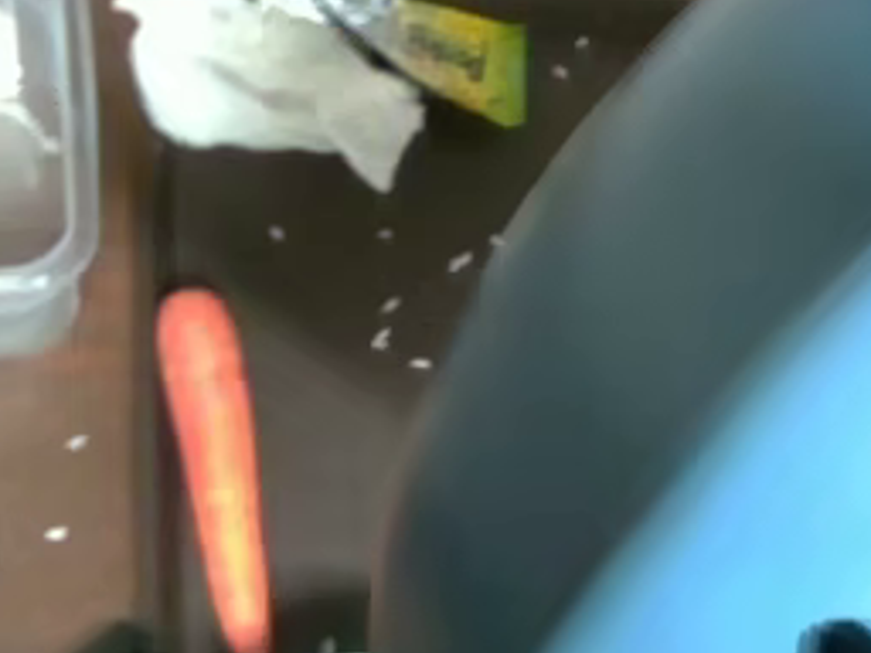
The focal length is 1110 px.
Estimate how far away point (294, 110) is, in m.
0.46
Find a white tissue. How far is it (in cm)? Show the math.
Location: (256, 83)
Edges: (131, 48), (419, 114)
Apparent size = √((419 − 131)² + (114 − 48)²) = 295 px
Physical size ≈ 12.1 cm
Distance = focal length × physical size / apparent size = 1110 × 12.1 / 295 = 45.5 cm
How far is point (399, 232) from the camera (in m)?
0.47
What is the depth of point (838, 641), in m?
0.09
